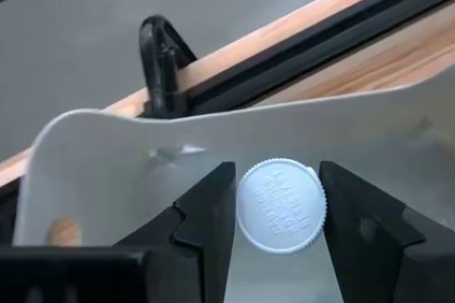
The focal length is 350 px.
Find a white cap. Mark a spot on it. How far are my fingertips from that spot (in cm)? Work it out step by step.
Where the fingertips would meet: at (282, 180), depth ≈ 11.0 cm
White cap: at (280, 198), depth ≈ 8.9 cm
Forward = object depth − fingertip depth = 8.9 − 11.0 = -2.1 cm
Right of the fingertips ≈ -0.2 cm
Down from the fingertips ≈ 0.1 cm
Distance = √(forward² + right² + down²) = √((-2.1)² + (-0.2)² + 0.1²) = 2.1 cm
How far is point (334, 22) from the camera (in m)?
0.20
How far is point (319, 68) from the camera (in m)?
0.20
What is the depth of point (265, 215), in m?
0.09
